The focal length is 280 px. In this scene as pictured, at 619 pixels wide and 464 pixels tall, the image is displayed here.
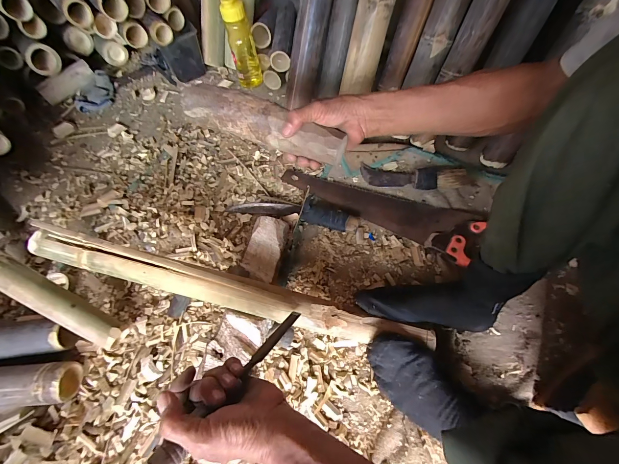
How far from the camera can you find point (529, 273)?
0.355 meters

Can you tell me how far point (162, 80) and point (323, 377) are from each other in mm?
916

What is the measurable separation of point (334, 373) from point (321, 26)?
68.7cm

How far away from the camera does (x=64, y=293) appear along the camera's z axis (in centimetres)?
46.5

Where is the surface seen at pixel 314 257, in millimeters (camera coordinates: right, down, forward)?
(10, 54, 585)

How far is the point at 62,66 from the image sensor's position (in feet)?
2.474

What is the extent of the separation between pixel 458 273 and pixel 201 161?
637mm

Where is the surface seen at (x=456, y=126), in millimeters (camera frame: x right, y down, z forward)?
(203, -146, 385)

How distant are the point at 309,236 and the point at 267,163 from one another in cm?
22.5

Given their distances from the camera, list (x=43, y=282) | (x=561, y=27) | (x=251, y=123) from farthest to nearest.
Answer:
(x=561, y=27)
(x=43, y=282)
(x=251, y=123)

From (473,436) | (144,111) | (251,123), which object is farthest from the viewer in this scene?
(144,111)

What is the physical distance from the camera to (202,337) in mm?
506

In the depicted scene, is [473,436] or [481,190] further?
[481,190]

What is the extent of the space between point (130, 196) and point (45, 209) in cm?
18.8

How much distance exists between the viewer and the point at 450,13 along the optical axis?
0.544 metres

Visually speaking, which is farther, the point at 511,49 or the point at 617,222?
the point at 511,49

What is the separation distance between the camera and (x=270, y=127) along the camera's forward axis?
402 mm

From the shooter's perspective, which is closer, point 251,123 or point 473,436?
point 473,436

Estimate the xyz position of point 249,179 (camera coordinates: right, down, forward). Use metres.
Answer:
(-0.144, -0.125, 0.670)

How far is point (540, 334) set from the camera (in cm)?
49.8

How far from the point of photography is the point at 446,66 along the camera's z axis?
590 millimetres

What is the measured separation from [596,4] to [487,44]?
0.153 metres

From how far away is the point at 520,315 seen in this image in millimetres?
518
